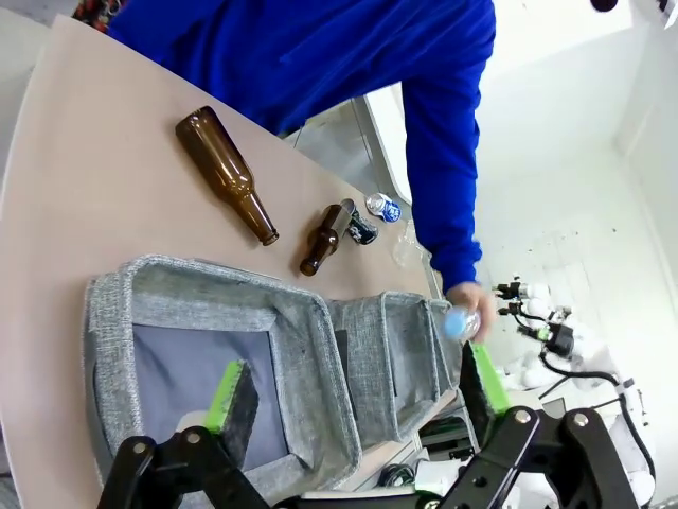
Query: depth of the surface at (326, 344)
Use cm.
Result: roughly 46.0 centimetres
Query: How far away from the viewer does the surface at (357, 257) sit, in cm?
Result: roughly 79.9 centimetres
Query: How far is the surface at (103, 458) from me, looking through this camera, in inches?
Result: roughly 8.8 inches
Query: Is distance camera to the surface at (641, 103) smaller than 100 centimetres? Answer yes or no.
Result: no
